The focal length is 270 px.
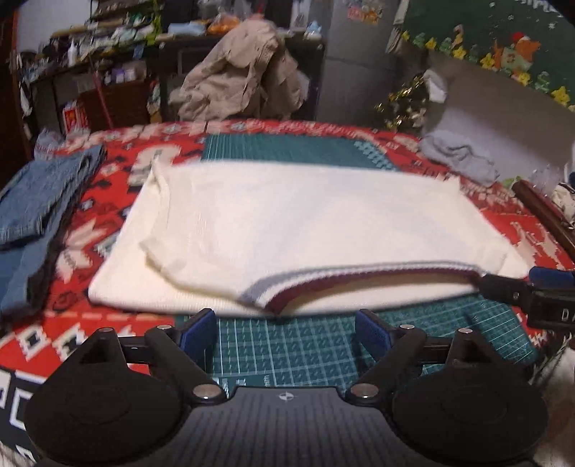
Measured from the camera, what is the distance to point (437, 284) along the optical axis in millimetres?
196

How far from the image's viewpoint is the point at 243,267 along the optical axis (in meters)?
0.190

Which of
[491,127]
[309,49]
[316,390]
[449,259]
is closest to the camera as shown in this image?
[316,390]

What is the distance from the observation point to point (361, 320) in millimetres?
133

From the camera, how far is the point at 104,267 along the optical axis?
0.566 feet

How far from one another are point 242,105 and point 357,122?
96.4 cm

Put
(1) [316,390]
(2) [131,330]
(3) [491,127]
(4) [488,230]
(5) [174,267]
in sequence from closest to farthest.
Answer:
(1) [316,390] < (2) [131,330] < (5) [174,267] < (4) [488,230] < (3) [491,127]

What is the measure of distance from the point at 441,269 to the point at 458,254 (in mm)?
59

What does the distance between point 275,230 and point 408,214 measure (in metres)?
0.147

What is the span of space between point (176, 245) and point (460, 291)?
239 mm

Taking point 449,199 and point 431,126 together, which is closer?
point 449,199

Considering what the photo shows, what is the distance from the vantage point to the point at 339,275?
18.0 cm

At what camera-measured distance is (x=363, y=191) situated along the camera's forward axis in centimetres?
28.5

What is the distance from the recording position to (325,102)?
4.841ft

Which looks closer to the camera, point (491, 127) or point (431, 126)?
point (491, 127)

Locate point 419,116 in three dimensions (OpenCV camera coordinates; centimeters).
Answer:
(76.4, -77.3, 125.1)

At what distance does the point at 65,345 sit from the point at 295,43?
1684 mm

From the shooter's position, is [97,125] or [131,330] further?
[97,125]

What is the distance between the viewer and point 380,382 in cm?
6.4

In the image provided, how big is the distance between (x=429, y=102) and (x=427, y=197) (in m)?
1.379

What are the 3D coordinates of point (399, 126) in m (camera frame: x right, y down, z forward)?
(0.657, -0.731, 1.339)

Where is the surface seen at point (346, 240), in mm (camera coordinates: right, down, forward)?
(51, -9, 225)

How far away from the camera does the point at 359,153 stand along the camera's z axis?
0.408 m
